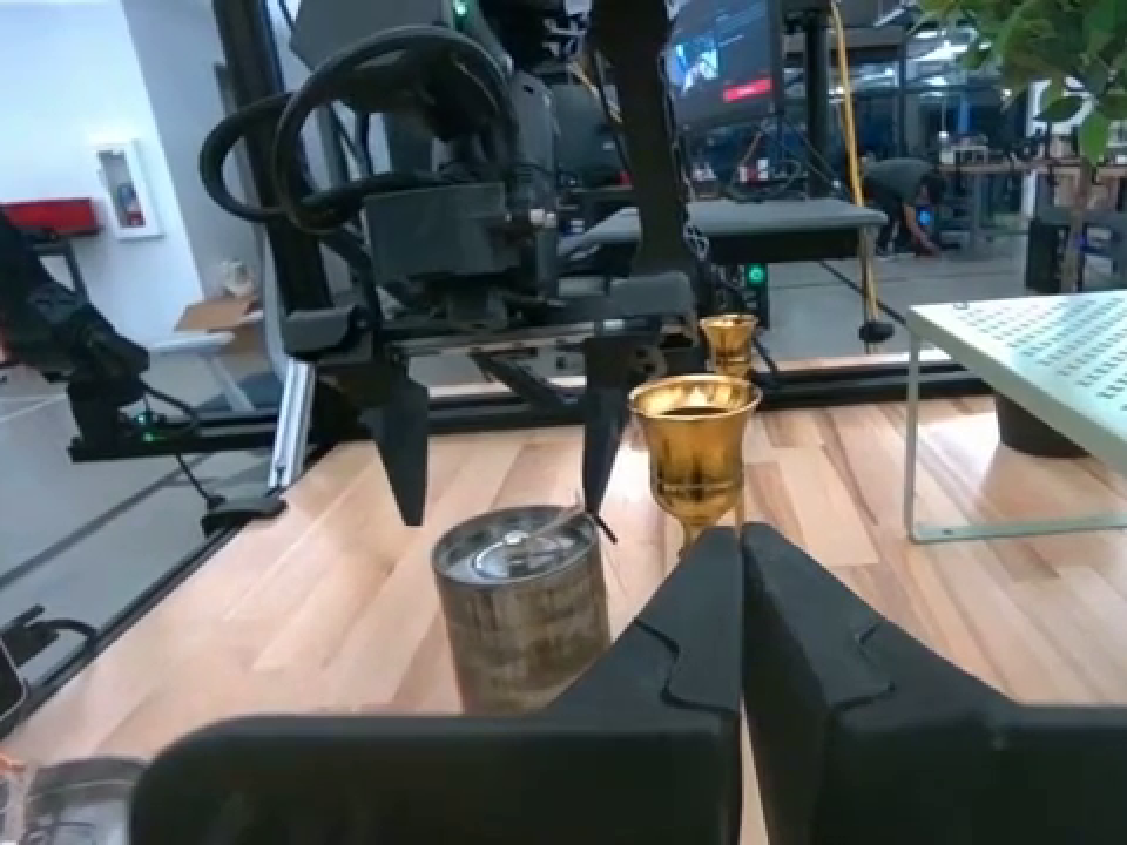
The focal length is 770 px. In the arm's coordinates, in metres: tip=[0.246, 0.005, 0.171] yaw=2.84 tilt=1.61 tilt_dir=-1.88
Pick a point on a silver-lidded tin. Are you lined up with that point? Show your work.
Silver-lidded tin: pixel (517, 562)
Where the gripper would land if lowered straight down: below the image
Error right in the image ≈ -0.083 m
Error up in the image ≈ 0.200 m
Image right, in the arm's axes = (cos(yaw), sin(yaw)) = (cos(2.84), sin(2.84)) = (-0.955, 0.297)
Image up, in the arm's axes = (-sin(yaw), cos(yaw)) = (-0.297, -0.955)
Move = error right * image right + error up * image up = -0.083 * (-0.955, 0.297) + 0.200 * (-0.297, -0.955) = (0.020, -0.216) m
Goal = tip + move = (0.246, 0.005) + (0.020, -0.216) = (0.266, -0.211) m
Length of the move = sqrt(0.020^2 + (-0.216)^2) = 0.217 m
Lined up (within 0.02 m)? 0.217 >= 0.02, so no
